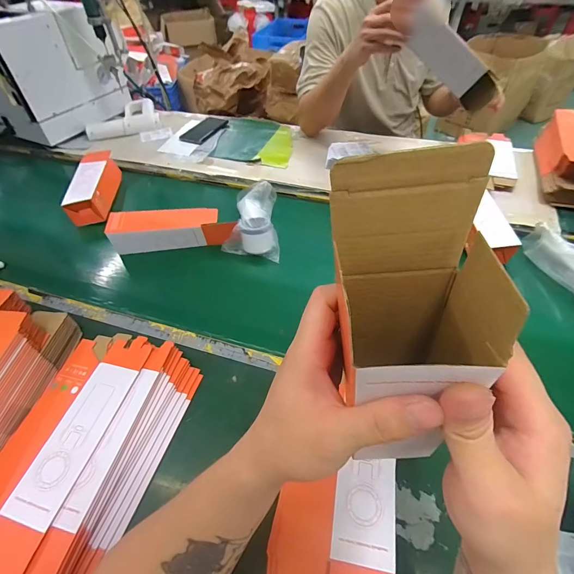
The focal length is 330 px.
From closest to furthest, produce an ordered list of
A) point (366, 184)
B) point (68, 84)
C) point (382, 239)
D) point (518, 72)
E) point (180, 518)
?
point (366, 184) → point (382, 239) → point (180, 518) → point (68, 84) → point (518, 72)

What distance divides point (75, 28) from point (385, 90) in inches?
33.14

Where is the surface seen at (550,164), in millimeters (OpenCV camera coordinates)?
(564, -262, 703)

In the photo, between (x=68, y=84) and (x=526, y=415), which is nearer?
(x=526, y=415)

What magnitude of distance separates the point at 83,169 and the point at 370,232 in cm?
82.0

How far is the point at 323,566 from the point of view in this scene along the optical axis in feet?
1.037

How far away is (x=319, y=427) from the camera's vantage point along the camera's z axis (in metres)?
0.181

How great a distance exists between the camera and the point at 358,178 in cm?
13.2

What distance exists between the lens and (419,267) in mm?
170

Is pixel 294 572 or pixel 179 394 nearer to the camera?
pixel 294 572

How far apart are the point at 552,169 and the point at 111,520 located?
0.968 metres

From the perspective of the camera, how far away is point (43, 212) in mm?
1266

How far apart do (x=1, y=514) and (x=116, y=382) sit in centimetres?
15.8

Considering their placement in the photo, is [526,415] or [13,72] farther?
[13,72]

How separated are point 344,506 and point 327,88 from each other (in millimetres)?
834

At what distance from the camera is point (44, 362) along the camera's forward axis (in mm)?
453

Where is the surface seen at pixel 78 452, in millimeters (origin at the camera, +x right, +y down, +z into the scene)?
(-237, 188, 371)

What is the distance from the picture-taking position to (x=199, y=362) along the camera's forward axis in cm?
47.4

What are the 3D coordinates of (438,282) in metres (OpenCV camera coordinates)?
(0.083, -0.003, 0.179)

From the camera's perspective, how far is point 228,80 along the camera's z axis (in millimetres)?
1610

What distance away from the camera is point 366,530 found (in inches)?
13.10

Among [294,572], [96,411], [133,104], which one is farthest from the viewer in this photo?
[133,104]

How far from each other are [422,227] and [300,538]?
0.339m
